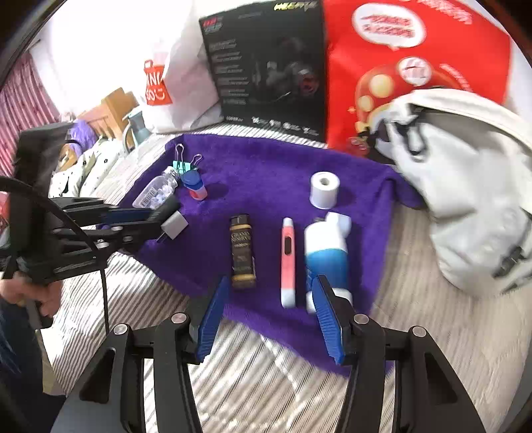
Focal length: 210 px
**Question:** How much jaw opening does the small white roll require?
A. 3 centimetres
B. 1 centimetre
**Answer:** A.

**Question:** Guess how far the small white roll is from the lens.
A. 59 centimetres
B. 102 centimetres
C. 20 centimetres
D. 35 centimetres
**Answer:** C.

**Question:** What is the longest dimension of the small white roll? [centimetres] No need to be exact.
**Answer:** 4 centimetres.

